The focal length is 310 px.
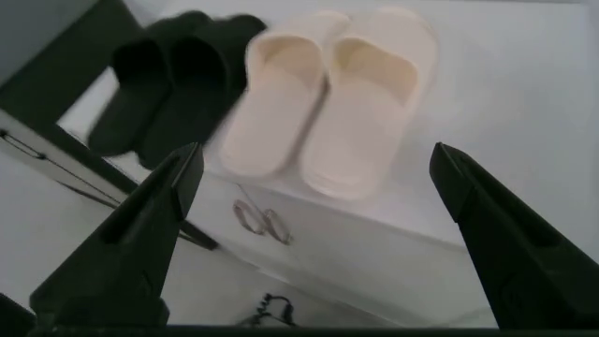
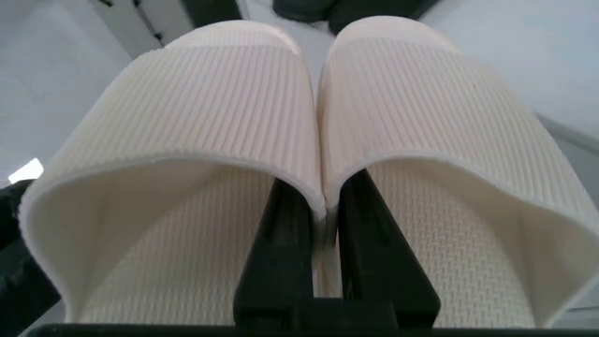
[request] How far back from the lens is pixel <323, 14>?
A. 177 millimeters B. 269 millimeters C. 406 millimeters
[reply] C
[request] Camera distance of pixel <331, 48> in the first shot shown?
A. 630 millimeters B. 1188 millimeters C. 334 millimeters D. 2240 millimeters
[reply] C
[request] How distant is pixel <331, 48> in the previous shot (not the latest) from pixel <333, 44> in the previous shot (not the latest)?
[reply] 5 millimeters
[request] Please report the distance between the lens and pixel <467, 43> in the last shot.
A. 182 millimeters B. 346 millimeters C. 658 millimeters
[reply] B
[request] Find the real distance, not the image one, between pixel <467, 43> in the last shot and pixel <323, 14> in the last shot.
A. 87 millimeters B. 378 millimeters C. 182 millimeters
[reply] C
